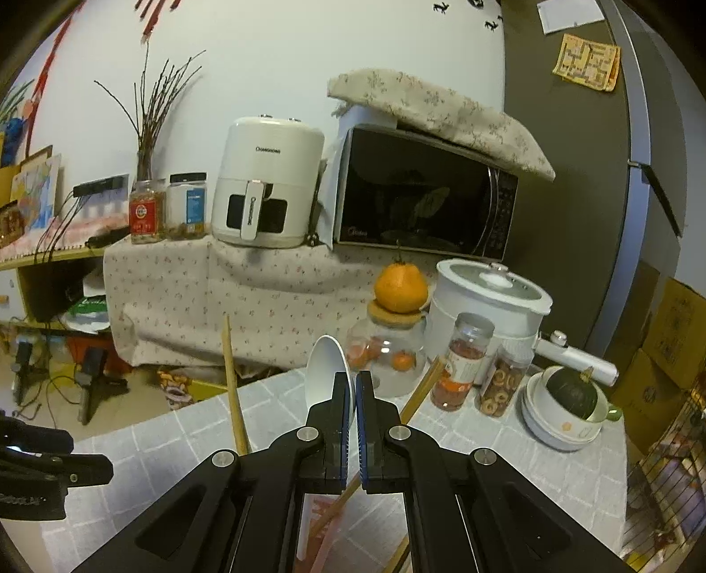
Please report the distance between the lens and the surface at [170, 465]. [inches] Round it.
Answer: 8
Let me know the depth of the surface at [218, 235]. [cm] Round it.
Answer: 55
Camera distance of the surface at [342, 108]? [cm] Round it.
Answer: 56
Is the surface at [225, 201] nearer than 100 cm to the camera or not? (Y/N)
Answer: Y
